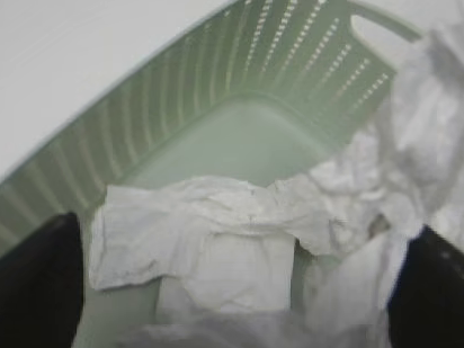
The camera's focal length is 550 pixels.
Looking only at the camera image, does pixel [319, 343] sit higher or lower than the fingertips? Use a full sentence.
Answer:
Pixel [319, 343] is lower in the camera image.
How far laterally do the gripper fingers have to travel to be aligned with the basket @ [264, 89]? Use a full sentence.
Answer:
The TCP must translate sideways to align with the basket, by 1.8 cm to the right.
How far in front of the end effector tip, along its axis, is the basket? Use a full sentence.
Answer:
To be level with the basket, the gripper must still advance 17.3 cm.
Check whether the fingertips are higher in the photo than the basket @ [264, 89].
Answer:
No.
